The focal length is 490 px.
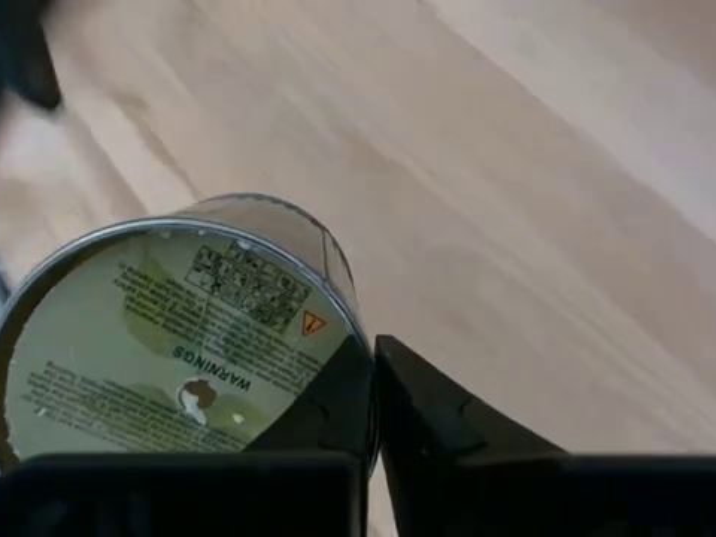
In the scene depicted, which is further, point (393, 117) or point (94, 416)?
point (393, 117)

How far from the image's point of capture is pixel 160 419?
100mm

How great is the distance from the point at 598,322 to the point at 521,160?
0.09 m

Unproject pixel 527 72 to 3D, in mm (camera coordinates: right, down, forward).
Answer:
(89, -104, 264)

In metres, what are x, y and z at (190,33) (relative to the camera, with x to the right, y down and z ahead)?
(-0.130, -0.181, 0.363)

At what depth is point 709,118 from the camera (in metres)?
0.23

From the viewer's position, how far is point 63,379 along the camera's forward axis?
0.302 ft

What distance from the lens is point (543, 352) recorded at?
10.24 inches

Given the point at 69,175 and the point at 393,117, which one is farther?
the point at 69,175

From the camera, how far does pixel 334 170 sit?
31.1 cm

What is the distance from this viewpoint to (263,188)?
334 mm

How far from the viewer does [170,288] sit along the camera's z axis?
0.09m

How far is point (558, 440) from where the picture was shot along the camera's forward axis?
257 millimetres

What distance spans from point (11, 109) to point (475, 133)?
0.47 m

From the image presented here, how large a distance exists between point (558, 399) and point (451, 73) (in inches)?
7.37

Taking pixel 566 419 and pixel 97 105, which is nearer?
pixel 566 419

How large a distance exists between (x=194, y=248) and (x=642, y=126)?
235 mm

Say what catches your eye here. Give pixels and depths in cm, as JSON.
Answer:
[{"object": "round warning label", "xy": [176, 358], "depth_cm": 9.8}]
